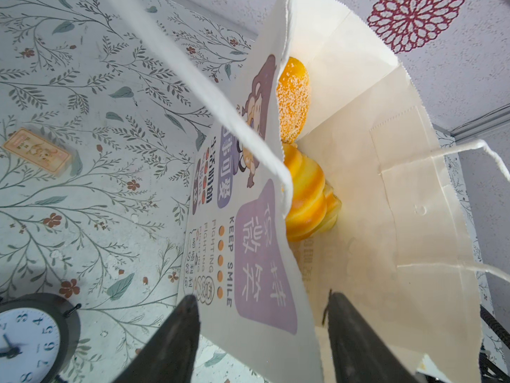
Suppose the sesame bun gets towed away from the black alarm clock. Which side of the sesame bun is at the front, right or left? right
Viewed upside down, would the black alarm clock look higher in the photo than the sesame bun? yes
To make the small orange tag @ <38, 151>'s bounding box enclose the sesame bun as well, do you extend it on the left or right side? right
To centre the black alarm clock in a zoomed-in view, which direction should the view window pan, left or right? left
